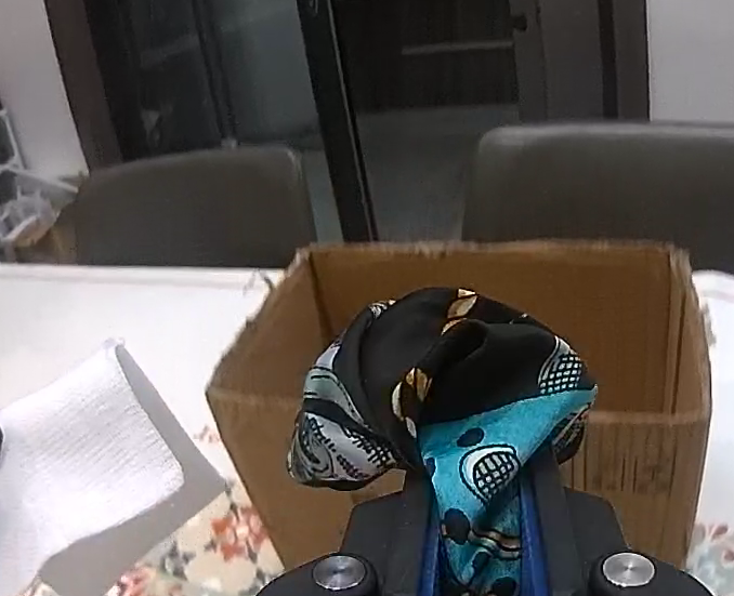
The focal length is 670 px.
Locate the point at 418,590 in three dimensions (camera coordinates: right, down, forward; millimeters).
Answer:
(5, 36, 78)

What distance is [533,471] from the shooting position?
98 mm

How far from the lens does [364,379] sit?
0.372ft

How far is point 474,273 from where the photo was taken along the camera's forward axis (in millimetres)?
401

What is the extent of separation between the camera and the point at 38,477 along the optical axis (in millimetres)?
160

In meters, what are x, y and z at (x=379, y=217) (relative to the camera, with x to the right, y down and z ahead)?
(0.046, -0.307, 2.566)

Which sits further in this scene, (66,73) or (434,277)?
(66,73)

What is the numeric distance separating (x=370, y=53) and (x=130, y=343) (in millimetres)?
3082

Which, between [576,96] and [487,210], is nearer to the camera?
[487,210]

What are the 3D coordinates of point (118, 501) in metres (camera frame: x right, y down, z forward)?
(-0.065, 0.051, 0.157)

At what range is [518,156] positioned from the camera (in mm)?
692

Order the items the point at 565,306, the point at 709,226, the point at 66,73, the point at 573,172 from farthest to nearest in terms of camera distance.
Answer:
the point at 66,73 > the point at 573,172 > the point at 709,226 > the point at 565,306

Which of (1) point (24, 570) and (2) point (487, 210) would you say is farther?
(2) point (487, 210)

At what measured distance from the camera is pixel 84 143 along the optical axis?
187.1 centimetres

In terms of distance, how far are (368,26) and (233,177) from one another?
288.0 cm

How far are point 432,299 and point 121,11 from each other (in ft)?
6.377

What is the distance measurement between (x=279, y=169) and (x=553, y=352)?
697 millimetres

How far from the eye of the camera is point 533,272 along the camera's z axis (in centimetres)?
38.8

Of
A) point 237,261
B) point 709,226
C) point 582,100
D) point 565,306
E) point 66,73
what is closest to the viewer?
point 565,306

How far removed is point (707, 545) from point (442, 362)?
329mm

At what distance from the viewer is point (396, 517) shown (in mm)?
95

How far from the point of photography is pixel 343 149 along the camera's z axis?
1.705 metres

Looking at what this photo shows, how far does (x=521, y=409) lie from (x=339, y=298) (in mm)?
340
